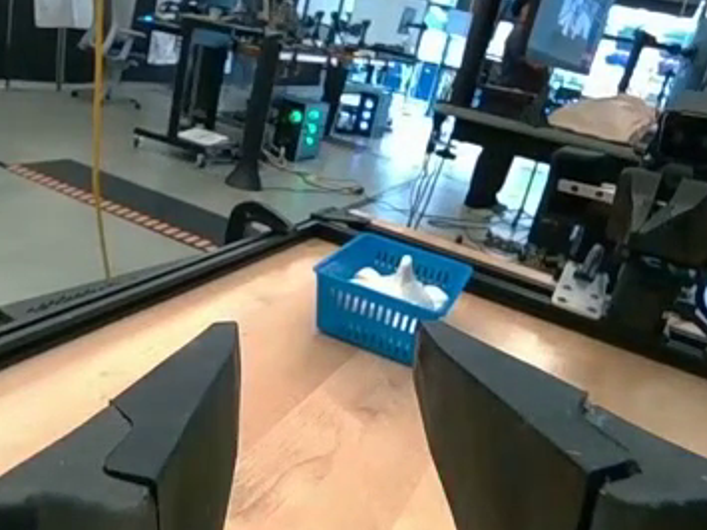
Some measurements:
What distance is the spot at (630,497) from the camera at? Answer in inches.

I'd estimate 2.3 in.

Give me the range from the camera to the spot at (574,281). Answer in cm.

It's 77.3 cm away.

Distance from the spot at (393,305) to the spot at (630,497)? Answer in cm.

Somewhere around 47.0 cm.

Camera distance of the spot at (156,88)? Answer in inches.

Close to 235.0 in.

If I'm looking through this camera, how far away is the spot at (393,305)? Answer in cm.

That's 52.8 cm.

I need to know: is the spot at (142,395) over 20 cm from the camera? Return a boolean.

False

